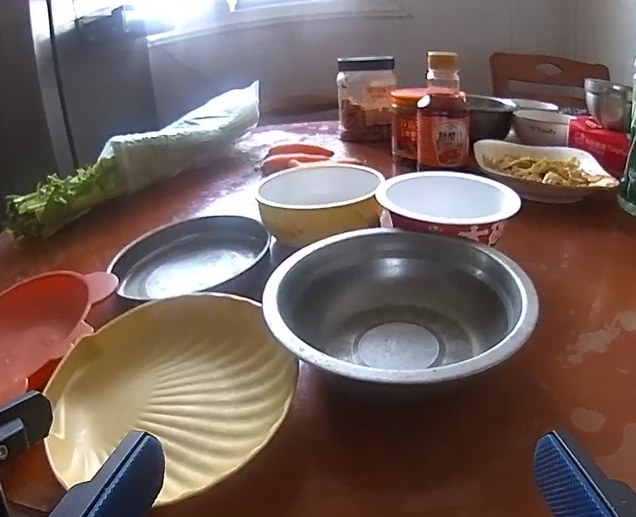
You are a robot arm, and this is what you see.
Which of the shell plate located at (174,389) and the pink plate located at (1,339) is the camera farther from?
The pink plate.
Along the viewing direction, how far away is the steel bowl located at (401,303)? Give it in cm.
Approx. 28.8 cm.
Estimate the distance from the camera to the spot at (427,10). Give it in cm.
Approx. 132.9 cm.
How long would a straight line from the shell plate located at (174,389) to the pink plate located at (1,339) be? Give it in cm.
Approx. 18.6 cm.
depth of the spot at (204,306)
Give it in cm.
Approx. 27.1 cm.
I need to know: is the spot at (525,460) over 10 cm from the camera? True or false?
True.
